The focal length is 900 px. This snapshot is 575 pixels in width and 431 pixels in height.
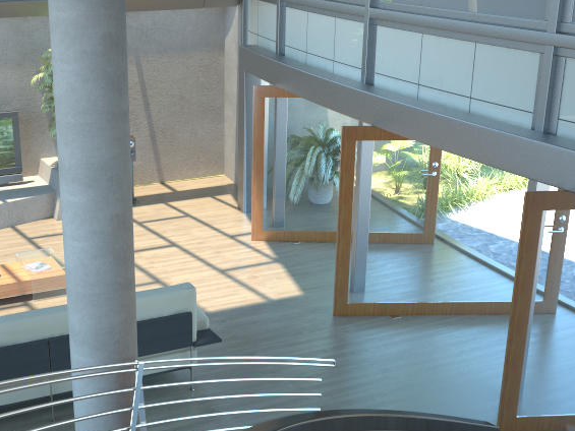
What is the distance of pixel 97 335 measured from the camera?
189 inches

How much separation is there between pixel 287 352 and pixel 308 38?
3.93 meters

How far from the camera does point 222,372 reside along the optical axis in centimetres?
807

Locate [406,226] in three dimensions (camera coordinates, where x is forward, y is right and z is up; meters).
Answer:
(9.14, 1.17, -0.11)

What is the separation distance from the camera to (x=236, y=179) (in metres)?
14.0

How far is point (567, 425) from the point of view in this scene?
7.32 metres

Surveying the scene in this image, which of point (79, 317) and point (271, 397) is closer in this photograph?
point (79, 317)

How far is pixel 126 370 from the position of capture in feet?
15.6

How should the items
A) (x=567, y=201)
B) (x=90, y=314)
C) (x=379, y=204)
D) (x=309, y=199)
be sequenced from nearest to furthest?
(x=90, y=314) < (x=567, y=201) < (x=379, y=204) < (x=309, y=199)

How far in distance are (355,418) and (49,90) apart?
9246mm

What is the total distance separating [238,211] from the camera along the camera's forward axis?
12747 mm

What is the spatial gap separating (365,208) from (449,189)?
2.72 ft

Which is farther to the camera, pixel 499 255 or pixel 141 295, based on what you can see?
pixel 499 255

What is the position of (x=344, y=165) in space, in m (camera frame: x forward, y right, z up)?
(8.88, 0.54, 0.48)

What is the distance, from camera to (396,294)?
935 centimetres

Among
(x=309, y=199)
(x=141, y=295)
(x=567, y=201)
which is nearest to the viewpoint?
(x=567, y=201)

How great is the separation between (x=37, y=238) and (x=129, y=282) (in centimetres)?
705

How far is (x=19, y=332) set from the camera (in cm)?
682

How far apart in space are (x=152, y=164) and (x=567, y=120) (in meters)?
8.12

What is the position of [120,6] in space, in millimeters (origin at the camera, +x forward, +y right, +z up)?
(4400, -815, 1021)

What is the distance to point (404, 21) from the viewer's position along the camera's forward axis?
8535 mm

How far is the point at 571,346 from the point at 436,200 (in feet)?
7.86

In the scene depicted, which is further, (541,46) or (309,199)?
(309,199)
